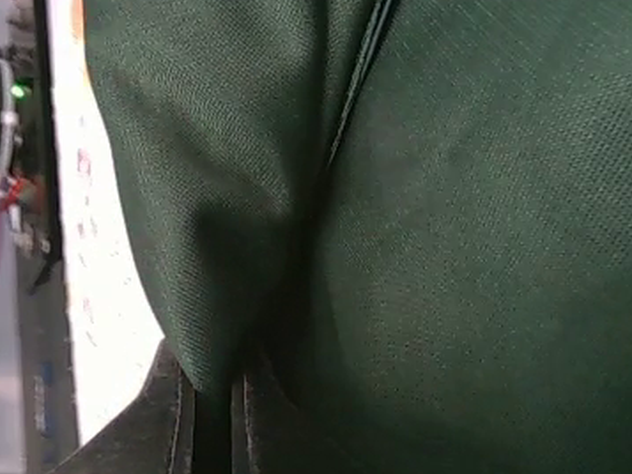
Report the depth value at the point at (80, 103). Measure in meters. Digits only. 0.30
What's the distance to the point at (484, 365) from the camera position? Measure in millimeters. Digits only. 106
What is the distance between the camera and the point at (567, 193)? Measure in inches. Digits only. 4
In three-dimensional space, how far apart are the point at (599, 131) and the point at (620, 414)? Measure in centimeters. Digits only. 4
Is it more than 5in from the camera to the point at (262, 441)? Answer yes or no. No.
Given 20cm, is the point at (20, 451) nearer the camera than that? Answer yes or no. No.
